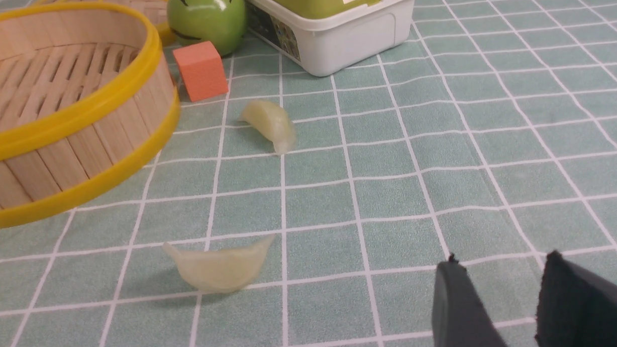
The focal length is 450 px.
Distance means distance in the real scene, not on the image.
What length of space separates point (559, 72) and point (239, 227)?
1.035 feet

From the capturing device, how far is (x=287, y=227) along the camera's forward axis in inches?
11.55

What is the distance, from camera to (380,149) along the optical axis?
0.346 metres

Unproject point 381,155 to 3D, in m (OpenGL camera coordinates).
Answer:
(0.055, 0.014, -0.340)

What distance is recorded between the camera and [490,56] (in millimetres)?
437

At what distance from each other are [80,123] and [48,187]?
0.161ft

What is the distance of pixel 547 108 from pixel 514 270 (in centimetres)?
17.4

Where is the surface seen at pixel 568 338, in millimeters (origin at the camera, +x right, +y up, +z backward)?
(54, -34, -92)

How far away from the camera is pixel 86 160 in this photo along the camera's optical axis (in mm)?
315

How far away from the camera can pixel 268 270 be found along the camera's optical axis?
0.269m

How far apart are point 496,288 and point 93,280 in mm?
232

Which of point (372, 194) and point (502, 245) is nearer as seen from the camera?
point (502, 245)

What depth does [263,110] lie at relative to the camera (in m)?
0.356

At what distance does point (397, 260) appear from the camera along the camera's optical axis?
10.48 inches

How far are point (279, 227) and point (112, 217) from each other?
4.51 inches

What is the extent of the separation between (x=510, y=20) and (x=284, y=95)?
268 millimetres

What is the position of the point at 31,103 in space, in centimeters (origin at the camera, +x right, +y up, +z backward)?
(-22.1, 5.6, -37.4)

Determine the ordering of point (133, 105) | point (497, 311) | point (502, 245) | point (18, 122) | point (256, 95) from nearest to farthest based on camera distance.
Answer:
point (497, 311), point (502, 245), point (133, 105), point (18, 122), point (256, 95)

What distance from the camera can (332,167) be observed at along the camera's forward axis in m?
0.334

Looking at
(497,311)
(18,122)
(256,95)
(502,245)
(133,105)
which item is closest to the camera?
(497,311)

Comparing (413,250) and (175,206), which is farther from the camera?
(175,206)

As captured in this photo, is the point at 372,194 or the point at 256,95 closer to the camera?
the point at 372,194

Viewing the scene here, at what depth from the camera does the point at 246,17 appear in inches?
17.96
